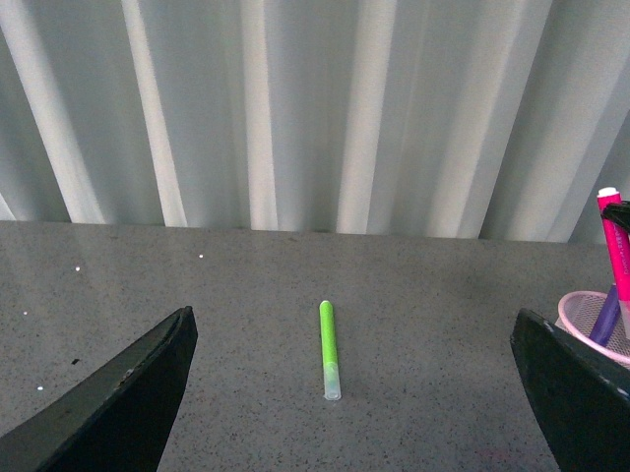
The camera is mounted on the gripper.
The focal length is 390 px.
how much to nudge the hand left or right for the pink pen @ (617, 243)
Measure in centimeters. right by 25.3 cm
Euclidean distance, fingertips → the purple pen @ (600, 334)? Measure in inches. roughly 16.5 in
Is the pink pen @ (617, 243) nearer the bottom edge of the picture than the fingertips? no
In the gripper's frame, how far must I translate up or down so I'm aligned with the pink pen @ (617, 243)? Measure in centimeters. down by 10.0 cm
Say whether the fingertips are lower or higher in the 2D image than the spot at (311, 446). higher
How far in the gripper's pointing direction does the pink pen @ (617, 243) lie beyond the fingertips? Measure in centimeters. roughly 21.2 cm
